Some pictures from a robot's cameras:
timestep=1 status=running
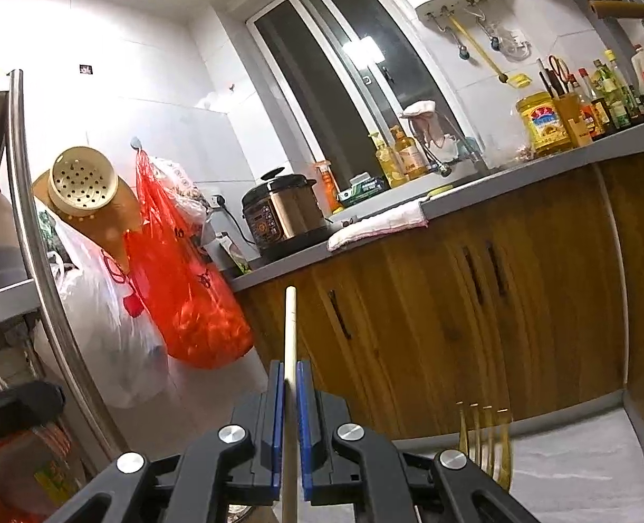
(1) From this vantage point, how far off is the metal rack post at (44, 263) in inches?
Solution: 12.0
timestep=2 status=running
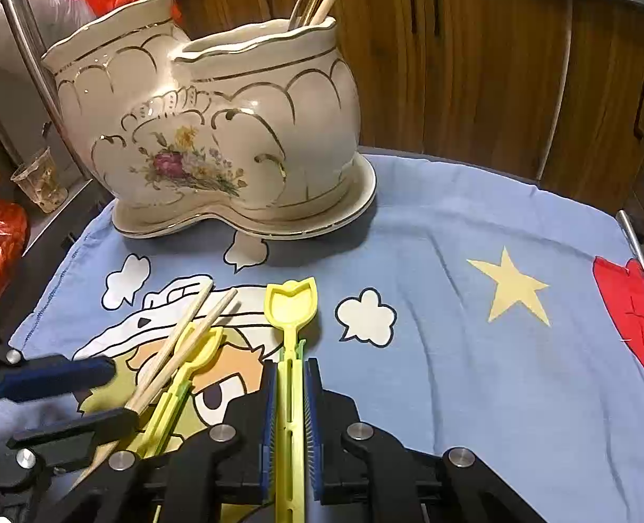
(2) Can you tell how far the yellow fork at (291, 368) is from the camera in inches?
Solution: 4.8
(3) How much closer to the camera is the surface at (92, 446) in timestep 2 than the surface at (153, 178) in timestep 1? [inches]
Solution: 31.5
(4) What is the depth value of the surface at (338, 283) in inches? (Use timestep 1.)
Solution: 36.4
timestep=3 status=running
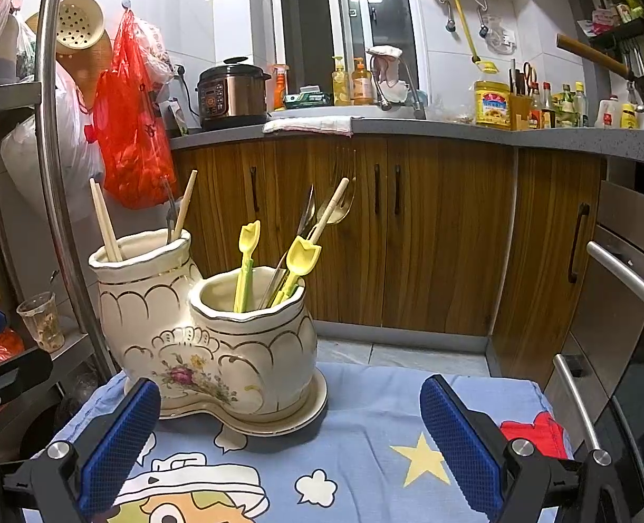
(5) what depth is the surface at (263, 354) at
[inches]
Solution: 7.6
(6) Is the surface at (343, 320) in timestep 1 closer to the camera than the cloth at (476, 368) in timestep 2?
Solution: no
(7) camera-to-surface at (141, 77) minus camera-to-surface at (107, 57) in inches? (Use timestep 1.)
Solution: 5.4
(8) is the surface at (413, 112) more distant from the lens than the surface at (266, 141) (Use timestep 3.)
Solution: yes
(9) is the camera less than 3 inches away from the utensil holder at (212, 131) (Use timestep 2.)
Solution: no
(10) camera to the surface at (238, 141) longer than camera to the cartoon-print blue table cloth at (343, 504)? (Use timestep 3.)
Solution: yes
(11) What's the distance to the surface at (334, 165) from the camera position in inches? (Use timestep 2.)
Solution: 6.1
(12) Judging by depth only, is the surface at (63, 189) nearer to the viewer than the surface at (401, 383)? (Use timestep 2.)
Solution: no
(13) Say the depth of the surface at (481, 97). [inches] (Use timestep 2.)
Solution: 30.2
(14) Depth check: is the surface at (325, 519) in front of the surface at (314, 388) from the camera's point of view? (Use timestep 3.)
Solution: yes
